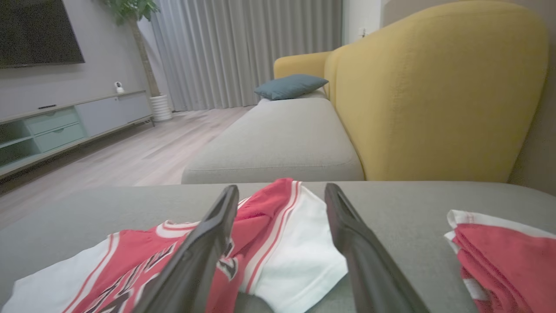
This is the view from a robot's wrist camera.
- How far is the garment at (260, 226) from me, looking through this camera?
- 0.27 m
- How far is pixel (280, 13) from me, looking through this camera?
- 3.09 m
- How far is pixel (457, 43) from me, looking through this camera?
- 0.38 m
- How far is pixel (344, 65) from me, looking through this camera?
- 1.08 m
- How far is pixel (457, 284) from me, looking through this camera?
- 0.21 m
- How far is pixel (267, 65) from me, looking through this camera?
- 3.46 m
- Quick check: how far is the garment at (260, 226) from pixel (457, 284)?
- 0.22 m
